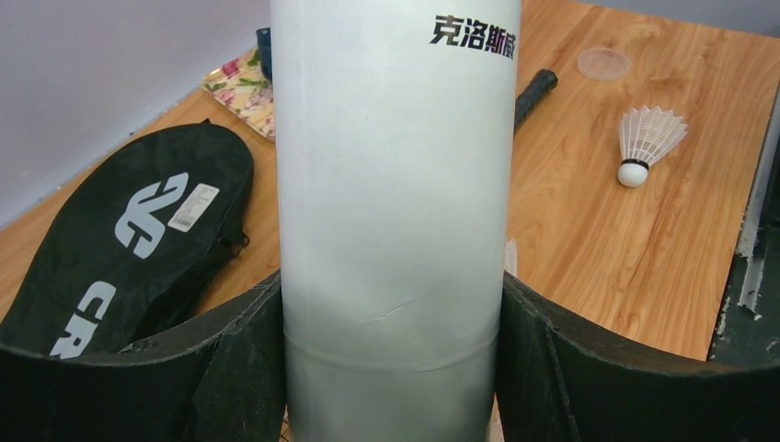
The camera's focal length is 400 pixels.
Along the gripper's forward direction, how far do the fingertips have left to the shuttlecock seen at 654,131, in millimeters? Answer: 247 mm
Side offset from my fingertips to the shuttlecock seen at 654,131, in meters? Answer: right by 0.263 m
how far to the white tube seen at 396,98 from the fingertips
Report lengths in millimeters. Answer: 82 mm
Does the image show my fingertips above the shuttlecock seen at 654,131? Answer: no
